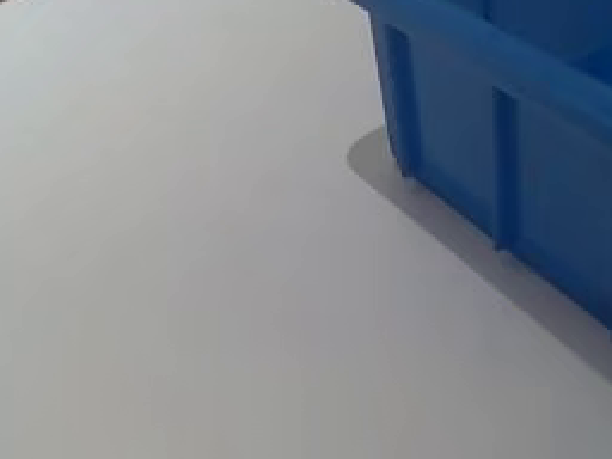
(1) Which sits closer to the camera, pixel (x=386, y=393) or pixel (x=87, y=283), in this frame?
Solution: pixel (x=386, y=393)
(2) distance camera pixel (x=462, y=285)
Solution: 26.5cm
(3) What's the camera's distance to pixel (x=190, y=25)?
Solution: 41.4cm
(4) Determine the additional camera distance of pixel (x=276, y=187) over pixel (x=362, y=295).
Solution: 4.6cm
